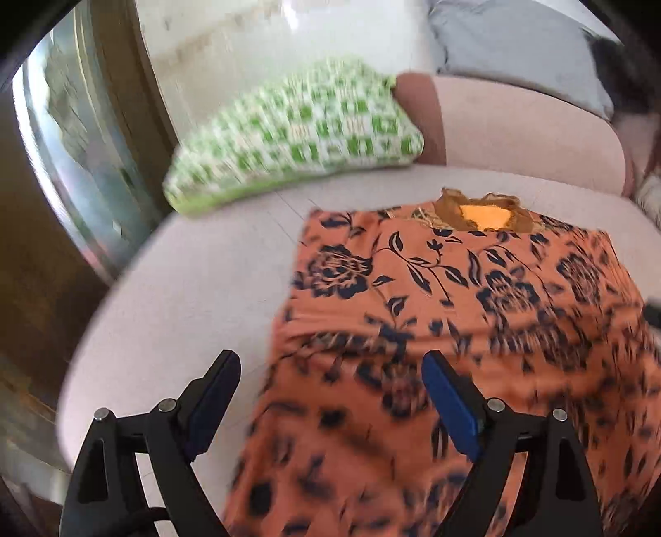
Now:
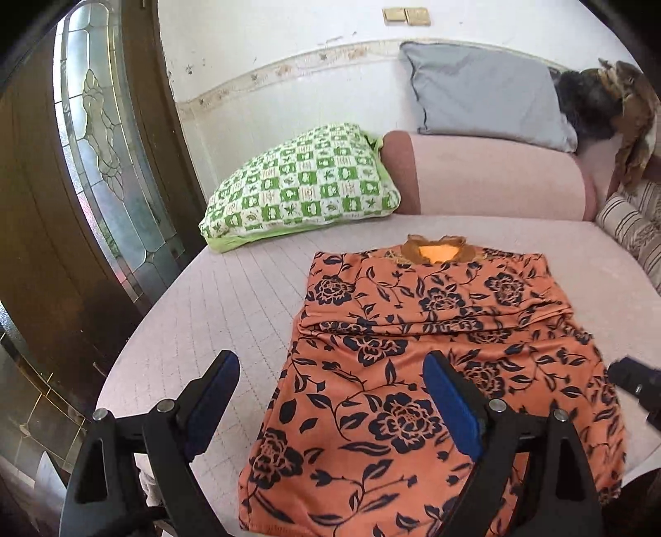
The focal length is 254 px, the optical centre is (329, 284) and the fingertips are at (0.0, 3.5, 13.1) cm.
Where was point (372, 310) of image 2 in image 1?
[404, 308]
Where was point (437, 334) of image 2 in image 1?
[509, 356]
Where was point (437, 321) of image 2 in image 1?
[507, 330]
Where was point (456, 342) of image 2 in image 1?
[536, 370]
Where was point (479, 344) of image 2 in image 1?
[560, 370]
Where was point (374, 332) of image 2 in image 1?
[411, 353]
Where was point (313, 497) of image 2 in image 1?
out of view
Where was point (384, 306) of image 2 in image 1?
[424, 302]
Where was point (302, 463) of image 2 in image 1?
out of view
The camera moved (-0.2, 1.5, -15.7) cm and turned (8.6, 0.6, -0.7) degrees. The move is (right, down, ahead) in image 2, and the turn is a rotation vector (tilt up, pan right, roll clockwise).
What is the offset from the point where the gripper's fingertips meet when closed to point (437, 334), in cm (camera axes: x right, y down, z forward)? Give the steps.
In image 1: (509, 356)
Lens distortion: too large to triangulate
Estimated depth ≈ 30.5 cm
Right of the camera ≈ 14.1 cm
Down from the camera ≈ 6.5 cm
Offset = (right, down, depth) − fingertips = (14.1, 6.5, 30.5) − (0.0, 3.5, 13.1) = (14.1, 3.0, 17.4) cm
Between the fingers? no
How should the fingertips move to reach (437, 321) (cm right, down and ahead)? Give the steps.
In image 1: (507, 330)
Lens distortion: too large to triangulate
Estimated depth ≈ 31.8 cm
Right of the camera ≈ 14.6 cm
Down from the camera ≈ 5.0 cm
Offset = (right, down, depth) − fingertips = (14.6, 5.0, 31.8) − (0.0, 3.5, 13.1) = (14.6, 1.5, 18.7) cm
Between the fingers? no
